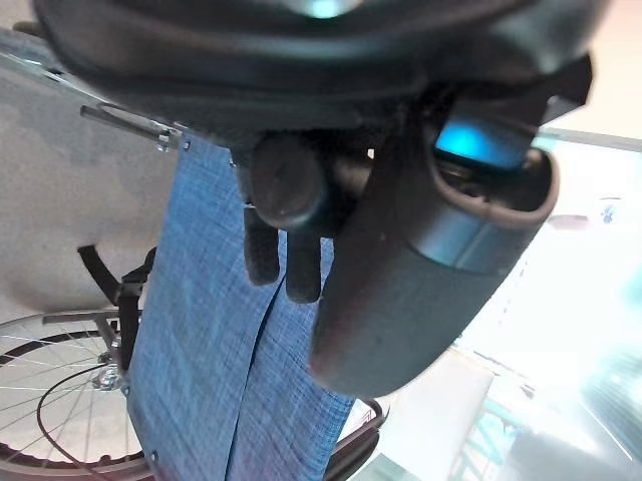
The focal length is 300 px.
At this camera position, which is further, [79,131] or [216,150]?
[79,131]

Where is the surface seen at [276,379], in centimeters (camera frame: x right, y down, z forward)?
(-5.2, 10.9, 25.8)

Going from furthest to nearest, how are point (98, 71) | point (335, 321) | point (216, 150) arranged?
point (216, 150)
point (335, 321)
point (98, 71)

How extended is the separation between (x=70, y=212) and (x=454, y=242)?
850 mm

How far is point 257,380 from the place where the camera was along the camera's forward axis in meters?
0.274

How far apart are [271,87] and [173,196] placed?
41.1cm

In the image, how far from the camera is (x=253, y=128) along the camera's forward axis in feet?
0.188

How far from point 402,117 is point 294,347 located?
0.745ft

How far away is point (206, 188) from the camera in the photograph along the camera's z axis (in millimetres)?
349

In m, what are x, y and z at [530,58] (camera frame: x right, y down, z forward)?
(0.028, -0.028, 0.043)

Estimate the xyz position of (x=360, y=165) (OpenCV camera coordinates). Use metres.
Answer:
(0.005, -0.018, 0.064)

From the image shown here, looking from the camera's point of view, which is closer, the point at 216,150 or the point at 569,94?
the point at 569,94

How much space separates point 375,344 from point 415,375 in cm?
1.5

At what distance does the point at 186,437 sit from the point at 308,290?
0.349m

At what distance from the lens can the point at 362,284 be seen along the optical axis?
2.22 inches

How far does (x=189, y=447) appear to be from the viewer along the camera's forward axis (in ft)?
1.136

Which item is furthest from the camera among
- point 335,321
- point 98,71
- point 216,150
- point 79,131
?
point 79,131

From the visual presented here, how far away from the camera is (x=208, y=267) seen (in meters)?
0.334

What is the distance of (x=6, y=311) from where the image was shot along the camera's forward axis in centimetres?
61.7

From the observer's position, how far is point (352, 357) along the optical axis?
6.4 centimetres

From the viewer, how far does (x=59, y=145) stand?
0.594 metres

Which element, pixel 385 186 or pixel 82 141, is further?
pixel 82 141

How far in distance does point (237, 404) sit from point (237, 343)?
57 mm
